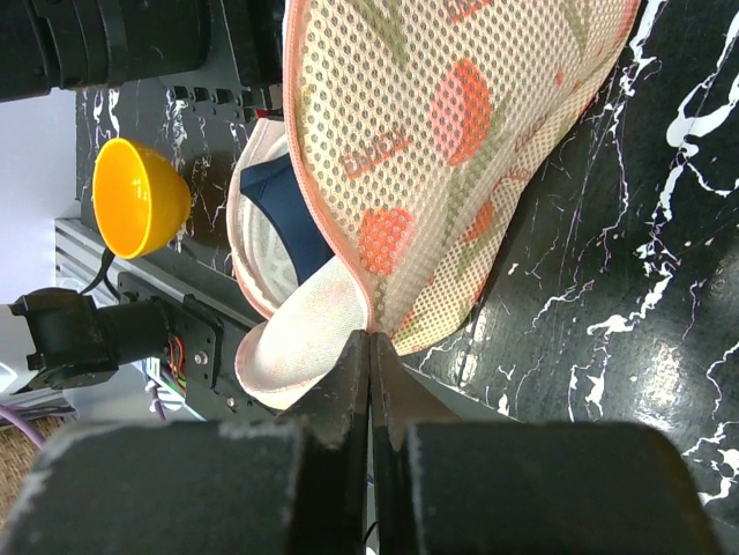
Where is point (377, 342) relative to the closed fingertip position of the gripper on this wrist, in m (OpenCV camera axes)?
(0.003, -0.002, -0.019)

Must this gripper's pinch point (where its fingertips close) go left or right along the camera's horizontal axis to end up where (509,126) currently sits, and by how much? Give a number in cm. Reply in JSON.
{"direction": "right", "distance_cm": 4.9}

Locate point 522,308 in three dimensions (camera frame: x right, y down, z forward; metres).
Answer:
(0.088, 0.015, 0.269)

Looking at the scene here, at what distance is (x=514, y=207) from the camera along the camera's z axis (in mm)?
259

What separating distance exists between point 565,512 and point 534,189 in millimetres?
250

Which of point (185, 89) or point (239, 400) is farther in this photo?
point (239, 400)

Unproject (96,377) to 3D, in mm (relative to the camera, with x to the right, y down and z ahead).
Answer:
(-261, 89, 421)

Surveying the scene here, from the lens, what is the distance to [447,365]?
11.99 inches

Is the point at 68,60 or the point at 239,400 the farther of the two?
the point at 239,400

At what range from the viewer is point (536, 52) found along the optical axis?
15.2 centimetres

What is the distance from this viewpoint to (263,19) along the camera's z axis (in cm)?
17.5

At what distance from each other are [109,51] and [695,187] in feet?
0.830

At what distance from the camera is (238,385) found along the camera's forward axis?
44.0 centimetres

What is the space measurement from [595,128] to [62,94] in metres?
0.662

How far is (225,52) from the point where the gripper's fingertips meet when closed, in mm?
123

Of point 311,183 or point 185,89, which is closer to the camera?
point 311,183

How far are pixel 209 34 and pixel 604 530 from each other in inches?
7.82

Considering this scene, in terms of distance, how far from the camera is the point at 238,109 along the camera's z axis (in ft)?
0.623

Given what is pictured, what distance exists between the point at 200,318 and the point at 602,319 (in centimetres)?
36.7

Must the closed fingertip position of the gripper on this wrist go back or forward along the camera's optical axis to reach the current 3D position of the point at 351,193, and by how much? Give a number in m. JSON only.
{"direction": "back", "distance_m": 0.020}

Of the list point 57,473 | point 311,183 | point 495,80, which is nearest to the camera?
point 57,473

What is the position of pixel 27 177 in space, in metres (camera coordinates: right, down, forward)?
(-0.479, -0.145, 0.617)

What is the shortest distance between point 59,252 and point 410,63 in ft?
2.390

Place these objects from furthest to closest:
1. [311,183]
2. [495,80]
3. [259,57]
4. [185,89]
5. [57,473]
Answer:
[185,89] → [259,57] → [495,80] → [311,183] → [57,473]

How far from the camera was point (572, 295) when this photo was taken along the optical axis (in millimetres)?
252

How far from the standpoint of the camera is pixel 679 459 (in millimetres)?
32

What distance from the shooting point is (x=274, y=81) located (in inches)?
7.25
